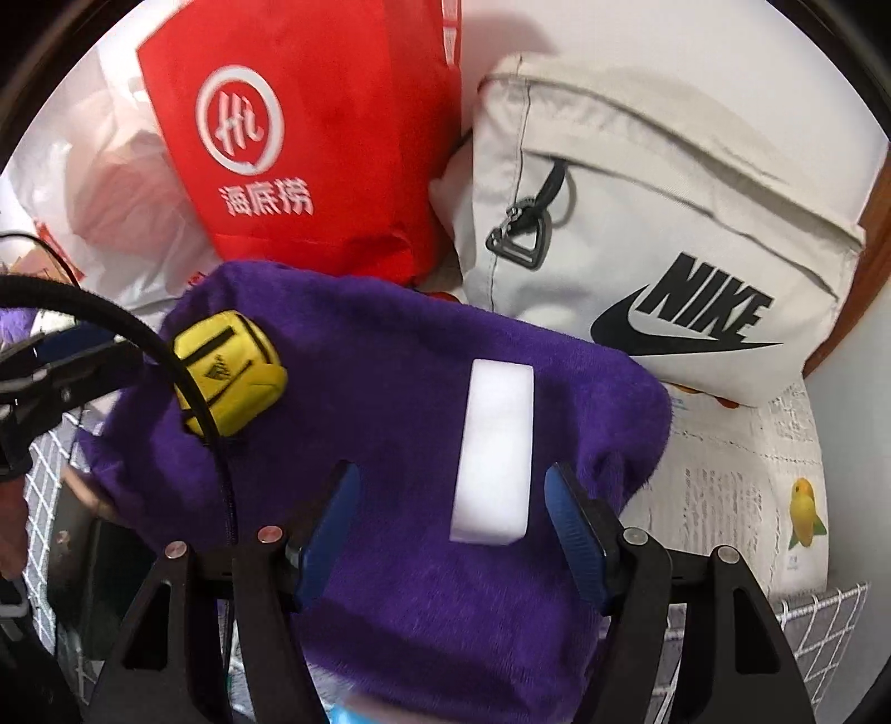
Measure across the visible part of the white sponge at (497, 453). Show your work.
Physical size ≈ 3.0 cm
Edges: (460, 450), (532, 457)
Apparent size = √((532 - 460)² + (457 - 450)²) = 72 px
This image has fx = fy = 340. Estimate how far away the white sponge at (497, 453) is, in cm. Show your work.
Distance = focal length × physical size / apparent size = 340 × 3.0 / 72 = 14.2 cm
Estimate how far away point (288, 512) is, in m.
0.168
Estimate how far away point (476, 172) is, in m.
0.181
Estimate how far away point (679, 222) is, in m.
0.139
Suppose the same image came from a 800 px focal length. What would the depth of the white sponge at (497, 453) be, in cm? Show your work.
Distance = focal length × physical size / apparent size = 800 × 3.0 / 72 = 33.3 cm
